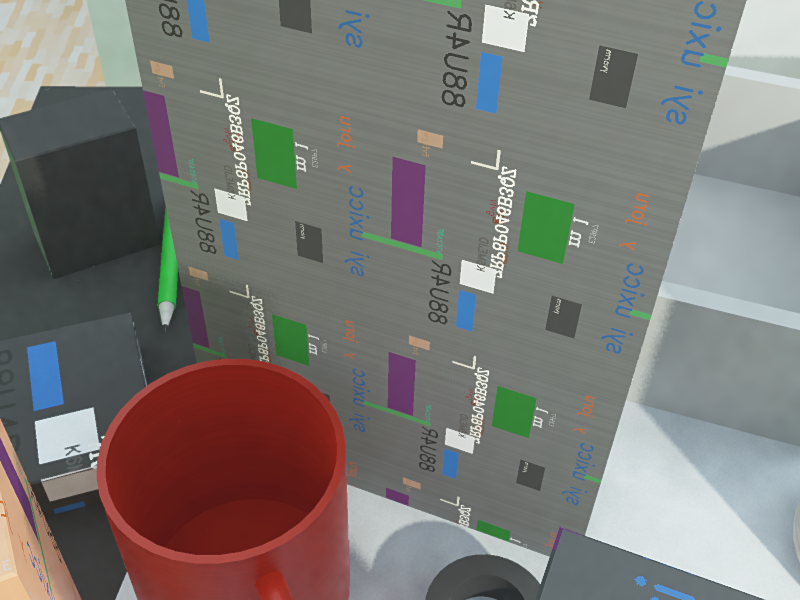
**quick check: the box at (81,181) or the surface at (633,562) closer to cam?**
The surface at (633,562)

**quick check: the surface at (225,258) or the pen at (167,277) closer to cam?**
The surface at (225,258)

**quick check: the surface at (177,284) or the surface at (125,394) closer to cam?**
The surface at (125,394)

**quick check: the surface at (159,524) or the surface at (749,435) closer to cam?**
The surface at (159,524)

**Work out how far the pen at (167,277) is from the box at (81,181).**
67 mm

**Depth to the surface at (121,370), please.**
461 mm

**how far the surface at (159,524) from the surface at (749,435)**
279 mm

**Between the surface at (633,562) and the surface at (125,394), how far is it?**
309 mm

